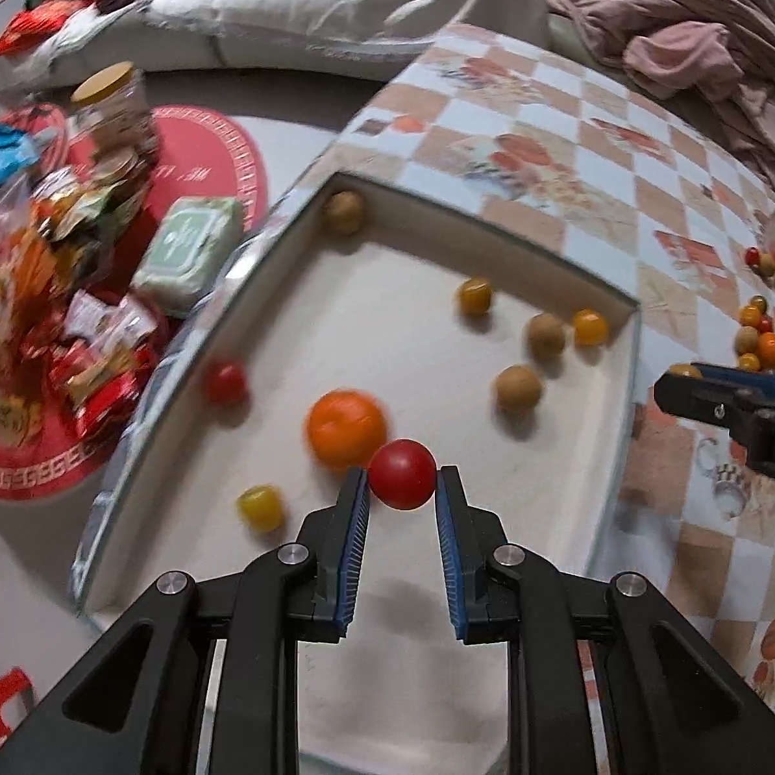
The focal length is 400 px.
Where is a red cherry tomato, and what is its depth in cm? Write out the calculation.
Location: (402, 474)
Opposite edges: (378, 449), (428, 500)
Size in the image = sqrt((428 - 378)^2 + (500 - 449)^2) = 71 px
True size: about 2.1 cm
Depth = focal length * true size / size in the image = 400 * 2.1 / 71 = 11.8 cm
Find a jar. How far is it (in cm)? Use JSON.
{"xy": [117, 108], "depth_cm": 38.3}
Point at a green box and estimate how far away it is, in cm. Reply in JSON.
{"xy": [191, 250], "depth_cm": 38.5}
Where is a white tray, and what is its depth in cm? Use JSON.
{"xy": [626, 400], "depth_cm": 19.0}
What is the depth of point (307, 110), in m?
1.08
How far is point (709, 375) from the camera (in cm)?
15.0
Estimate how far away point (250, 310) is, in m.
0.20
